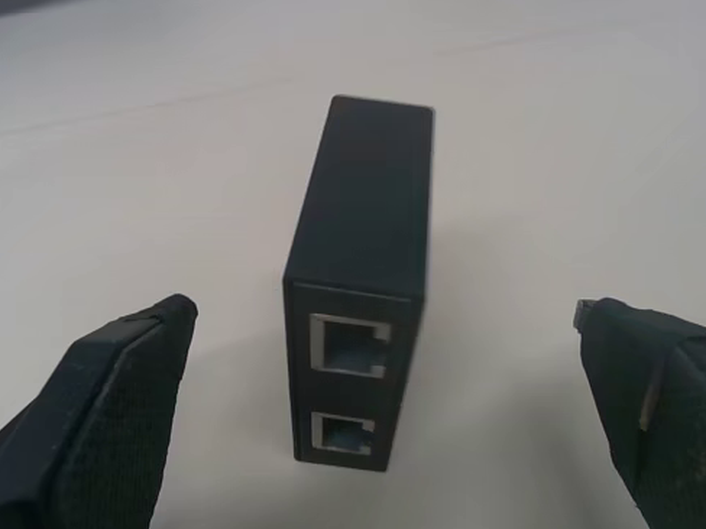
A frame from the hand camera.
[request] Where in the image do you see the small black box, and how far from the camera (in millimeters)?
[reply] <360, 268>, 82 mm
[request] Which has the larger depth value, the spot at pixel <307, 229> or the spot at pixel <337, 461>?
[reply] spot at pixel <337, 461>
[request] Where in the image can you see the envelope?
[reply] not visible
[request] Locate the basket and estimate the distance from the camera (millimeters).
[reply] basket not found
